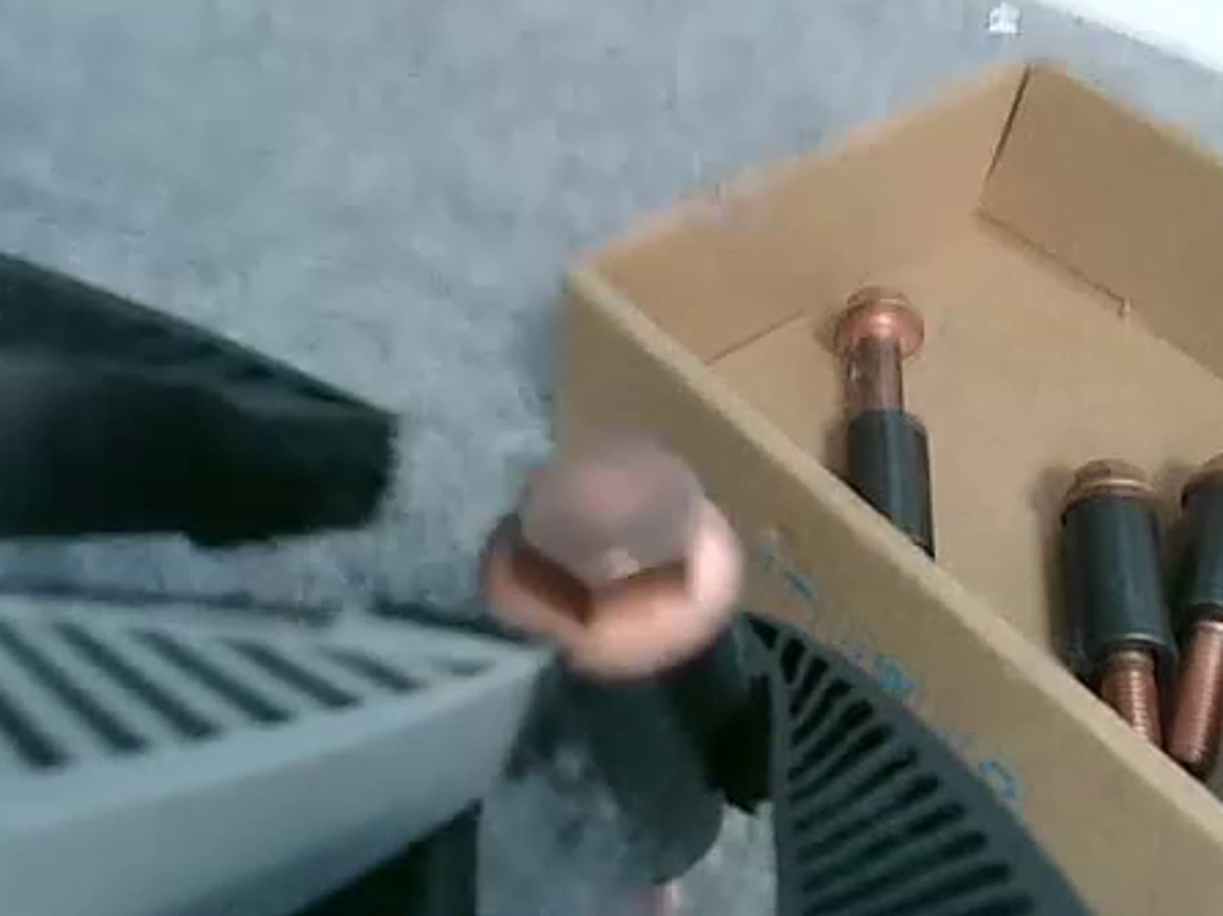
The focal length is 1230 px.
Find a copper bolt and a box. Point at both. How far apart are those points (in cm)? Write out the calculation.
Copper bolt: pixel (876, 333), depth ≈ 28.1 cm
Box: pixel (1125, 300), depth ≈ 31.5 cm
Gap in the image plane ≈ 6.9 cm
Depth gap = 31.5 − 28.1 = 3.4 cm
Distance = √(gap in the image plane² + depth gap²) = √(6.9² + 3.4²) = 7.7 cm
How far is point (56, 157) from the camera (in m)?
0.32
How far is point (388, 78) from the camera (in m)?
0.36
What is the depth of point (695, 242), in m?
0.25
